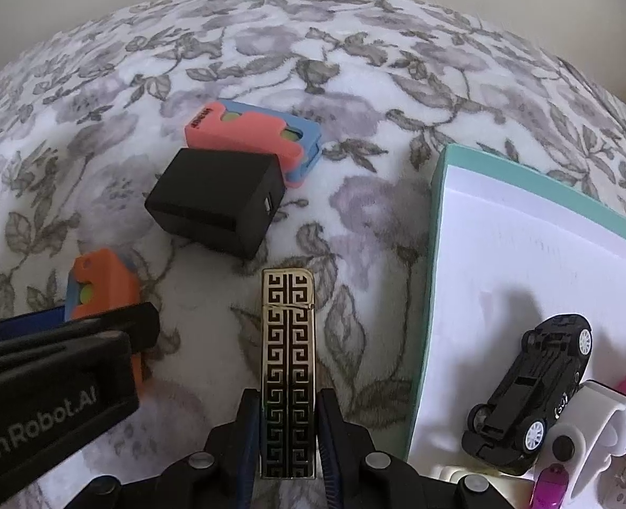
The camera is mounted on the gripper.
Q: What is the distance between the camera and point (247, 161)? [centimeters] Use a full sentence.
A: Point (247, 161) appears at a camera distance of 13.7 centimeters.
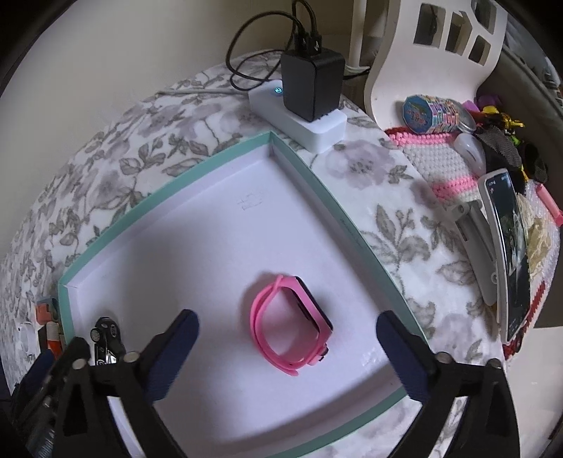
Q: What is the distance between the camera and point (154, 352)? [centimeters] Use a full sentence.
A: Point (154, 352) appears at a camera distance of 6.7 centimeters.
